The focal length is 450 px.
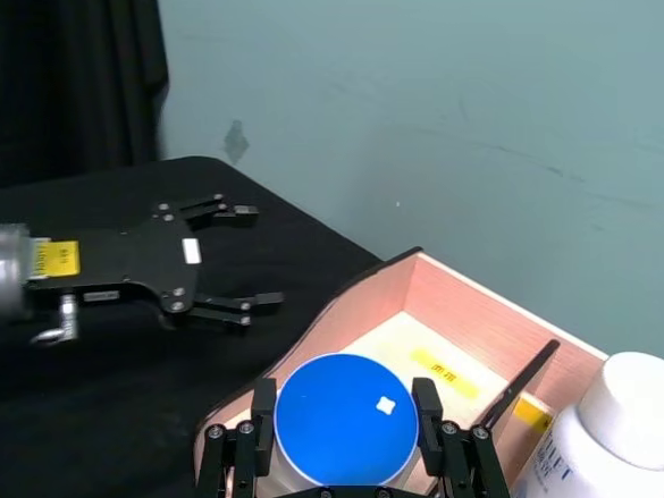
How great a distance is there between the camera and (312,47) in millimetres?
563

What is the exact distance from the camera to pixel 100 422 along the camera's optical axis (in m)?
0.33

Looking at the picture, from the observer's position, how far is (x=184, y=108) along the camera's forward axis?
846 millimetres

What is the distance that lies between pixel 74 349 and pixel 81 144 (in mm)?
596

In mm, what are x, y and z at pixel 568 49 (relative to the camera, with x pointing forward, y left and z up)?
(364, -192, 162)

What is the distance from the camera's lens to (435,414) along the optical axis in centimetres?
14.6

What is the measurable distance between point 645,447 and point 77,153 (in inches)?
37.67

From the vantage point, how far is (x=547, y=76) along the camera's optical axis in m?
0.38

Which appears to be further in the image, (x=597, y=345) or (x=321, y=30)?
(x=321, y=30)

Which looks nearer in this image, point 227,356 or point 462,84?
point 227,356

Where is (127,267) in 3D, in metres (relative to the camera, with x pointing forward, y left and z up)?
(0.271, 0.125, -0.011)

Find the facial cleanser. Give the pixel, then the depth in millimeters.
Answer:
(618, 445), 161 millimeters

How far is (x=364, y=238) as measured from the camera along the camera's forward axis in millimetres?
599

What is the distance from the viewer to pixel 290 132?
64.4cm

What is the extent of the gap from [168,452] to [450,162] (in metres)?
0.37

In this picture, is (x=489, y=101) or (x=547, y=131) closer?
(x=547, y=131)

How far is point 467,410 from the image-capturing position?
0.28 m

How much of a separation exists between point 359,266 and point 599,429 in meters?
0.41
